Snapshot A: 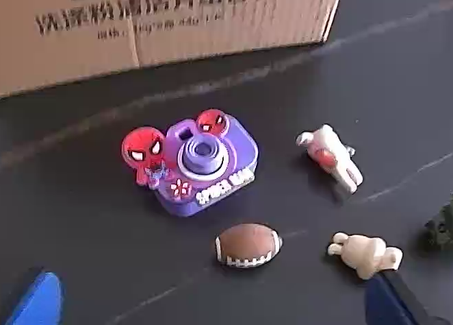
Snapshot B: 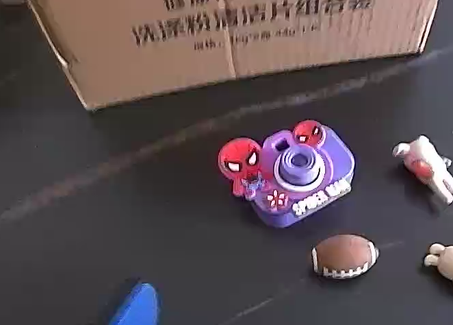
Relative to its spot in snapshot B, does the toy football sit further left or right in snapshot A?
left
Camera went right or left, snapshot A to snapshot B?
left
